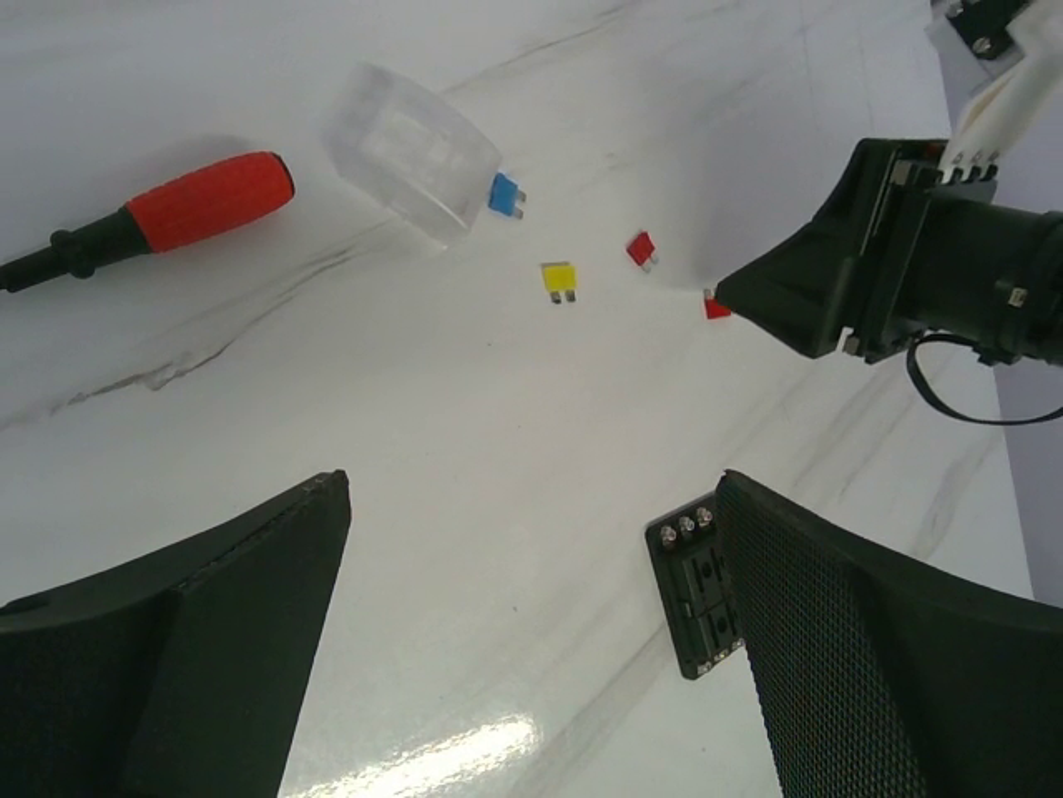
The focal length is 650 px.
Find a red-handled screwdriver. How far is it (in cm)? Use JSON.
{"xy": [230, 192], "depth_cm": 23.0}
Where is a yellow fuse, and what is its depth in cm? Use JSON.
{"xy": [558, 275], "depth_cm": 33.8}
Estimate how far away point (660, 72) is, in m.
0.407
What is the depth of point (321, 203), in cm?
26.9
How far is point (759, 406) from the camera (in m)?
0.419
